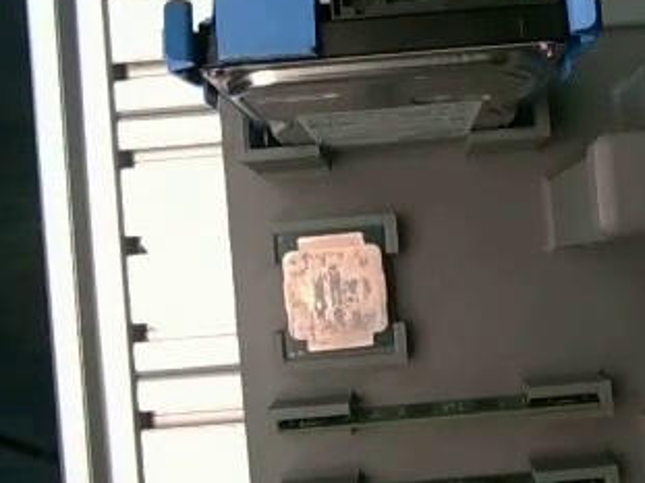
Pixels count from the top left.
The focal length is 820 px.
| lens-to-hard drive at (x=378, y=79) distance | 228 mm. |
| lens-to-grey holder at (x=453, y=299) distance | 359 mm. |
| lens-to-point (x=505, y=382) distance | 356 mm. |
| lens-to-point (x=314, y=121) distance | 281 mm. |
| lens-to-processor chip at (x=334, y=295) distance | 352 mm. |
| lens-to-point (x=73, y=146) distance | 393 mm. |
